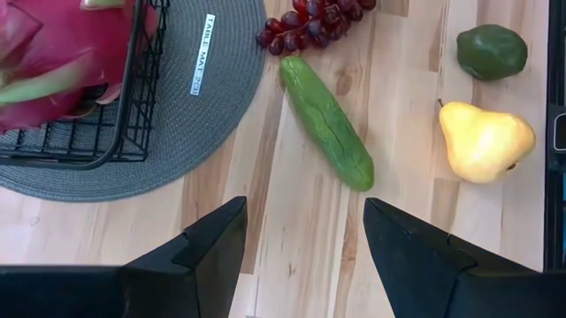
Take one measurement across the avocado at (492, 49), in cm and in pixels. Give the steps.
Actual size ≈ 5.9 cm
Edges: (492, 24), (492, 80)
Size in the image = 80 − 24 = 56 px
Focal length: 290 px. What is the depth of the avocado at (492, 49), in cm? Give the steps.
Depth = focal length × actual size ÷ size in the image = 290 × 5.9 ÷ 56 = 30.6 cm
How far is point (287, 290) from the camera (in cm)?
28.9
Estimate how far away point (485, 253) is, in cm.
6.6
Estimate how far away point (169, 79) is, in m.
0.309
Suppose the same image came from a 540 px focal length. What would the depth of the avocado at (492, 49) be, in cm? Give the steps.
Depth = focal length × actual size ÷ size in the image = 540 × 5.9 ÷ 56 = 56.9 cm
